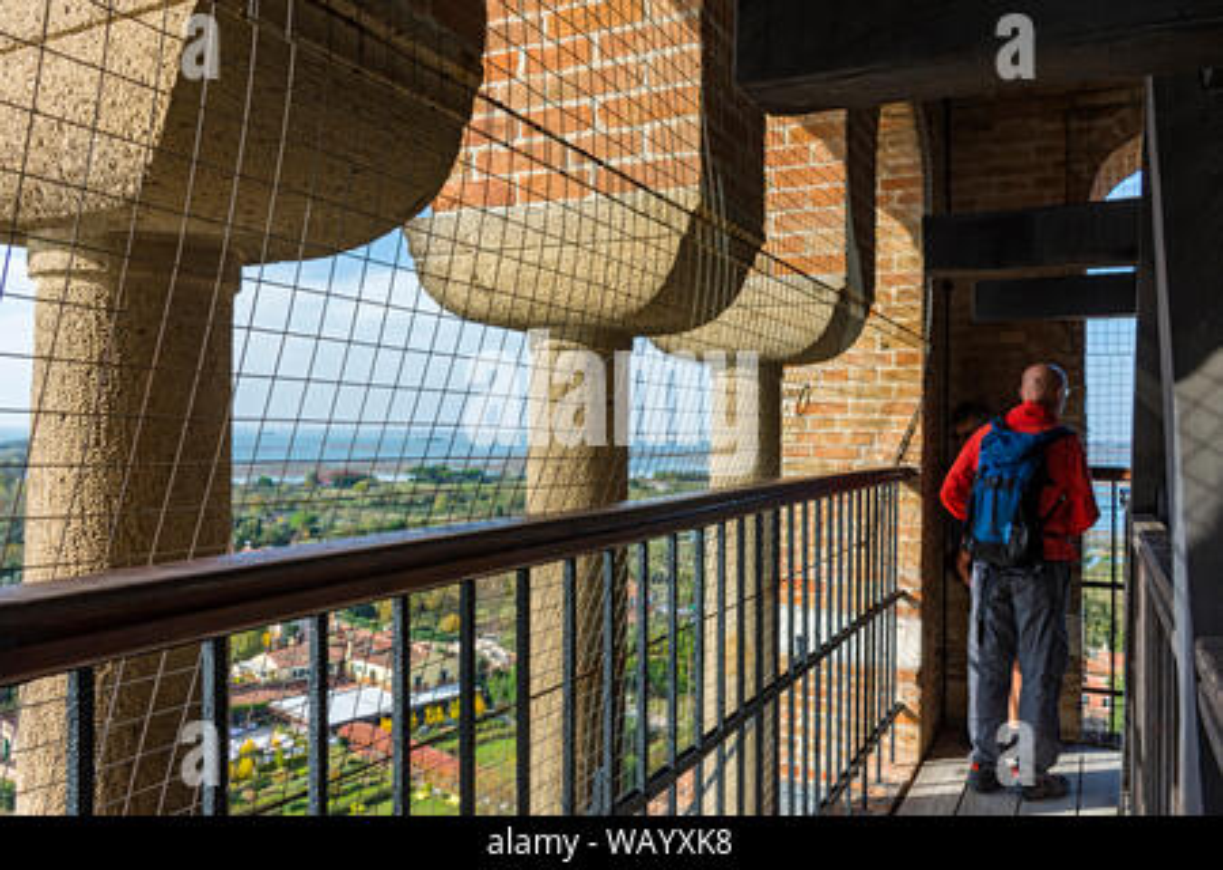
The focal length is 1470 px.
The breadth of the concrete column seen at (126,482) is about 0.43 metres.
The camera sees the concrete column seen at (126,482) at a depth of 3.17 metres.
